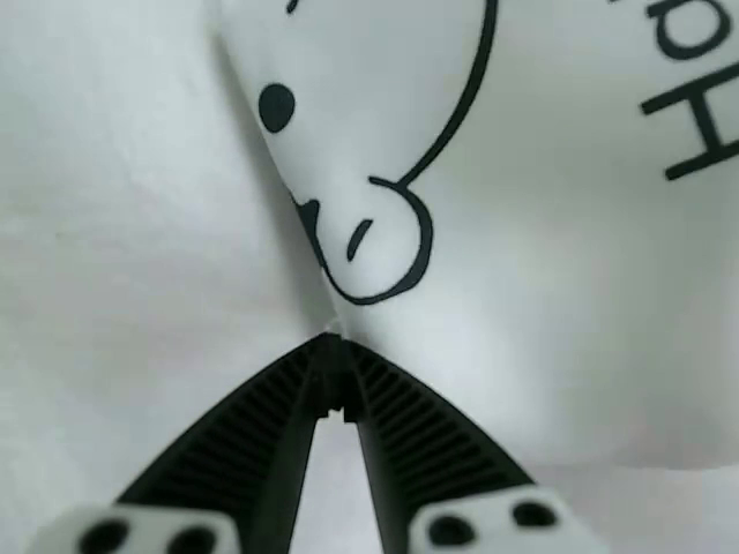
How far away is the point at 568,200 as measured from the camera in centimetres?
13.2

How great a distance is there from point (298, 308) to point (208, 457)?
0.062m

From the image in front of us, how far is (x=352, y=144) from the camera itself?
0.132 metres

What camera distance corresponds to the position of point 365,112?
130 mm

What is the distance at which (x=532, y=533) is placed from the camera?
0.238ft

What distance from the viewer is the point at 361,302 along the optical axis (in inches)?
5.59

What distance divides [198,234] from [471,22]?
0.288 ft

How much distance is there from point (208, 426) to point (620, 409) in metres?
0.111

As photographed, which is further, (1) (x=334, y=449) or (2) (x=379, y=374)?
(1) (x=334, y=449)

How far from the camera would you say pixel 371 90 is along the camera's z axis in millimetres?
129

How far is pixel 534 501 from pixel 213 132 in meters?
0.112

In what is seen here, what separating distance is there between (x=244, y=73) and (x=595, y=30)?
8.5 cm

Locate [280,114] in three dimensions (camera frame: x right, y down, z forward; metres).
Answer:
(-0.023, -0.041, 0.132)

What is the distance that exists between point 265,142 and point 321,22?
0.032 meters

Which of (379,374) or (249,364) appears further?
(249,364)

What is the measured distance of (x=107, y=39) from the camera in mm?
130

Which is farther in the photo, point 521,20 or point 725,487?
point 725,487

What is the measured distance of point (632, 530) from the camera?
0.163m

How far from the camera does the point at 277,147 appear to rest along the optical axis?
0.134 m

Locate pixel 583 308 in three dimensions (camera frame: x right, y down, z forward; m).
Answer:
(0.057, 0.008, 0.138)

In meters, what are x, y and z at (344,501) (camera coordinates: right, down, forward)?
(-0.008, 0.070, 0.162)
